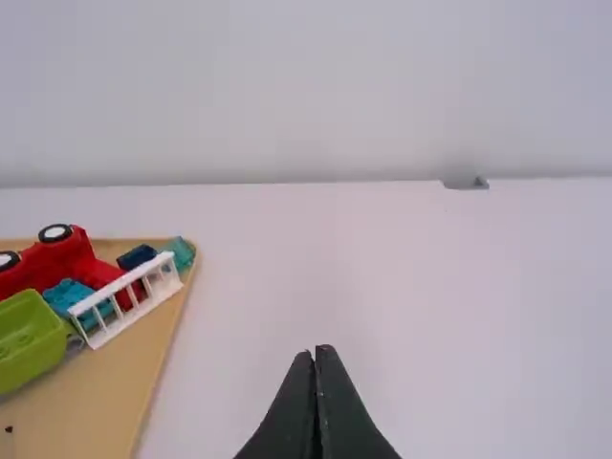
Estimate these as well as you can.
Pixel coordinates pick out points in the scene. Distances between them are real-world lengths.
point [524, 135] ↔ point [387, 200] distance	0.25 meters
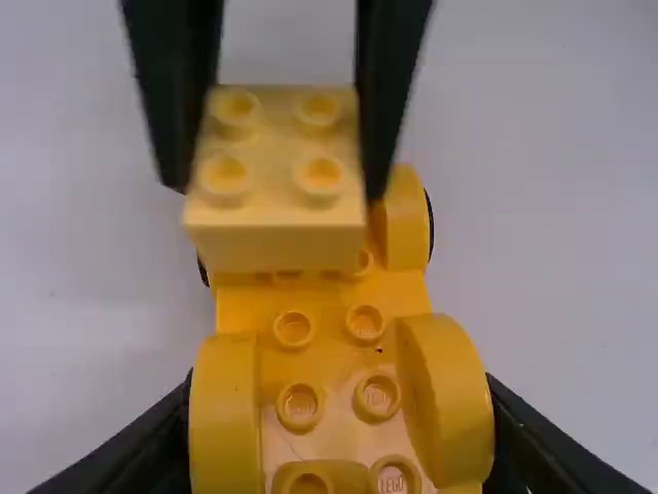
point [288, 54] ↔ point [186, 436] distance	0.16 meters
